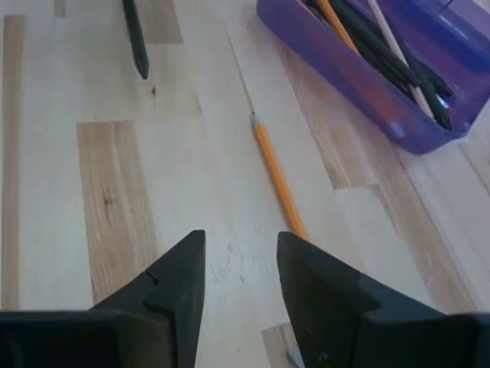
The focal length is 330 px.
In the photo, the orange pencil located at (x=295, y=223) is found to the right of the gripper.
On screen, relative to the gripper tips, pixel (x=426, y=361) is lower.
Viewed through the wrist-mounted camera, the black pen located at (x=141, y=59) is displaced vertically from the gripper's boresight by 5.7 cm up.
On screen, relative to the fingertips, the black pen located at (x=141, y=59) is higher.
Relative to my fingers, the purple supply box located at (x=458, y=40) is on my right.
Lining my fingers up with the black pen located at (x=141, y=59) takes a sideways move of 6.5 cm to the left.
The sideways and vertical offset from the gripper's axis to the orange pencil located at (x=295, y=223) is 4.7 cm to the right and 4.9 cm down.
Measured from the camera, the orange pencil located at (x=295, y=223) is 22.9 cm away.
